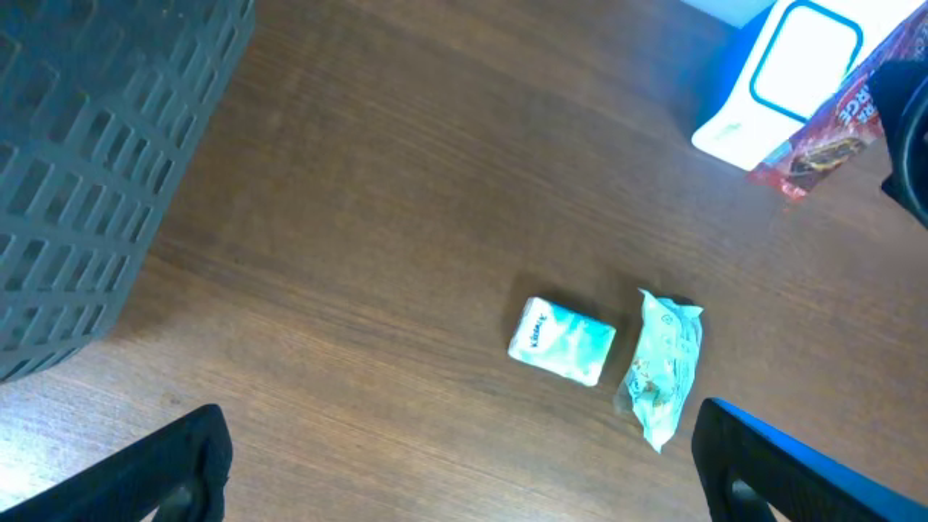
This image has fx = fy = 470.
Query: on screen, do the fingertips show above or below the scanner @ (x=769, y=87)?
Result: The fingertips appear below the scanner @ (x=769, y=87) in the frame.
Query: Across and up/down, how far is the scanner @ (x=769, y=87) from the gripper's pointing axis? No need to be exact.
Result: The alignment correction needed for the scanner @ (x=769, y=87) in the end effector's frame is 26 centimetres right and 3 centimetres up.
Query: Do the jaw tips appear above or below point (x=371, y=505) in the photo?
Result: The jaw tips appear above point (x=371, y=505) in the photo.
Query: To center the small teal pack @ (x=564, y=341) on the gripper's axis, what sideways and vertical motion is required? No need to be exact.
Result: The gripper should go 8 centimetres right and 15 centimetres down.
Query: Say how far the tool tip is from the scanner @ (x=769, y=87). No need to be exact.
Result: Looks like 43 centimetres.
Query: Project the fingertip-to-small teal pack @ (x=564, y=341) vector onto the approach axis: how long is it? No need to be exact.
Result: 25 centimetres along the approach axis.
